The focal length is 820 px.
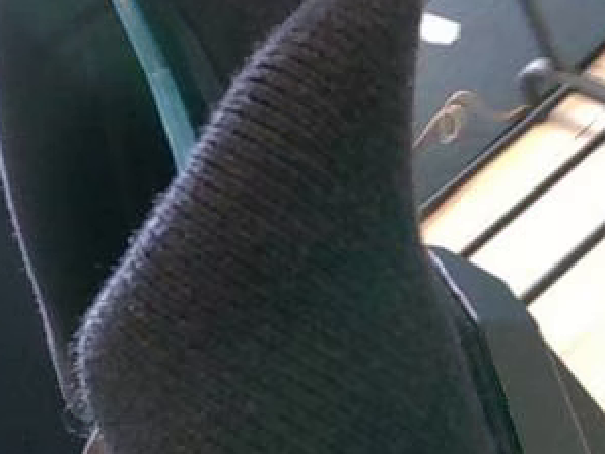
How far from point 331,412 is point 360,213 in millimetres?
15

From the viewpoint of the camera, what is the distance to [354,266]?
6.2 cm

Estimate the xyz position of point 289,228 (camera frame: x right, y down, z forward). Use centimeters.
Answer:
(-0.1, 0.0, 6.1)

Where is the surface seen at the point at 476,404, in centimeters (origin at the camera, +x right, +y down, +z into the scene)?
(1.4, 1.4, 6.7)

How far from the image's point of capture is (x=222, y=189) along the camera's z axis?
0.200 ft

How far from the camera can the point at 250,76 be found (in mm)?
63

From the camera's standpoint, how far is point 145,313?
6.1 centimetres

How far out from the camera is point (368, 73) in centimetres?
6.4

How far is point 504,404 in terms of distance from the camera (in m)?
0.072

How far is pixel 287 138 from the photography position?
61 millimetres

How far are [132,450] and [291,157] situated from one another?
0.080 ft

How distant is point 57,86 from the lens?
0.128 m

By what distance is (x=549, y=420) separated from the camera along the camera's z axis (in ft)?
0.239

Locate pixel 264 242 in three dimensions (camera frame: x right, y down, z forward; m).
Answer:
(-0.003, 0.001, 0.060)

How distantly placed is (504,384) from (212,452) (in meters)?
0.028

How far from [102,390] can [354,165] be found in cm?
2.5
